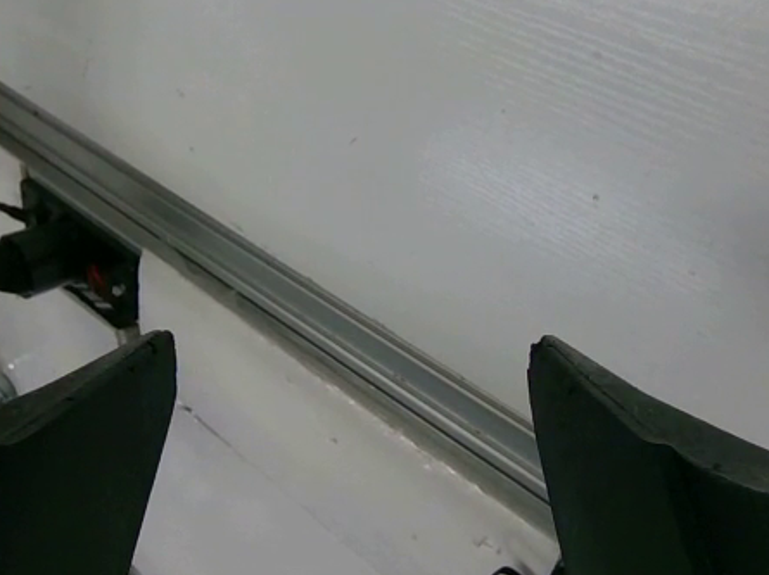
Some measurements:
How far to the left or right of where the gripper is pointing is the silver metal rail at <432, 403> (mm)? 41 right
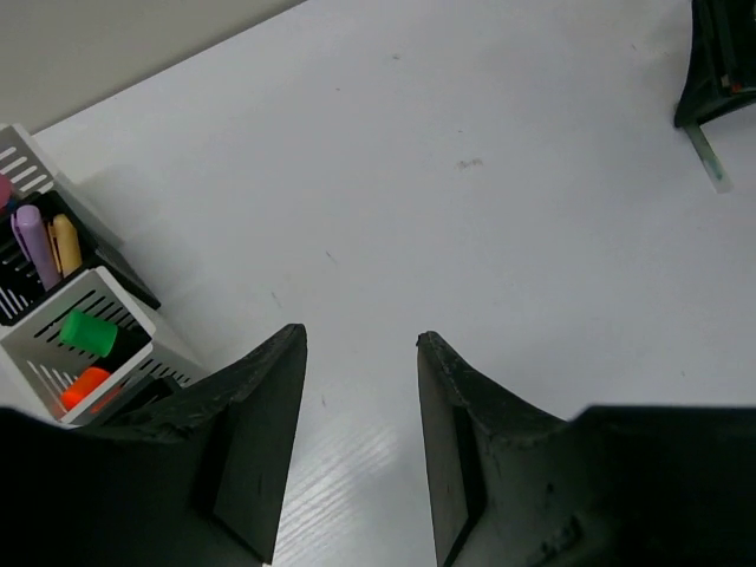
How far to the left or right of where the gripper is pointing is the purple marker at <27, 225> (mm)? 248 left
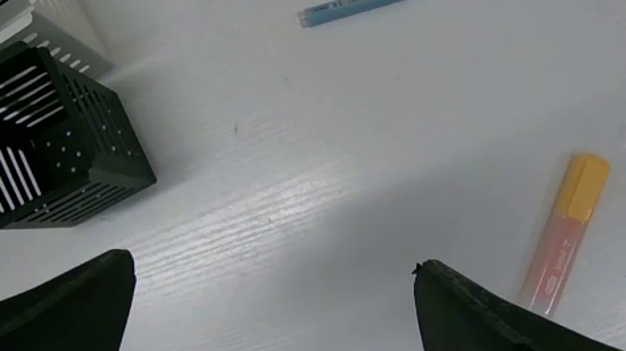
How far to the left or right of where the gripper is pointing is the yellow-orange highlighter at <588, 170> (mm)? 202 right
